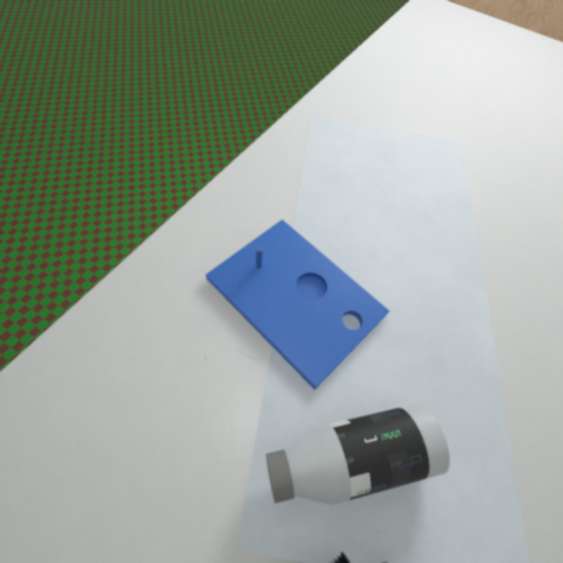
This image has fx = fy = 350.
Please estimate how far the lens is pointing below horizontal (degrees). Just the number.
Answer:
60
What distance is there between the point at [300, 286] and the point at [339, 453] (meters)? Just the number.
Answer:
0.154
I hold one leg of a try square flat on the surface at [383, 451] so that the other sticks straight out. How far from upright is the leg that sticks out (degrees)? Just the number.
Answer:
3
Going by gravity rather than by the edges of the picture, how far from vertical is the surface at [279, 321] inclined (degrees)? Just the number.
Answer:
90
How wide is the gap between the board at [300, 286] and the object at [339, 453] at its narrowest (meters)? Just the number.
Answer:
0.031
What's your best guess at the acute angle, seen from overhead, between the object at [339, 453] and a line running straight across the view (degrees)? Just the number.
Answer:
13
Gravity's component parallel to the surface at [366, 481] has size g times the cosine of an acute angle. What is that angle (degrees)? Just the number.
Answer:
52
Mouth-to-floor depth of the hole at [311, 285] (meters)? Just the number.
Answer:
0.007
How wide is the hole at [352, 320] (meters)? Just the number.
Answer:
0.019
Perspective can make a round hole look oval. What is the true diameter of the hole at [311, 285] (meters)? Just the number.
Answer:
0.029
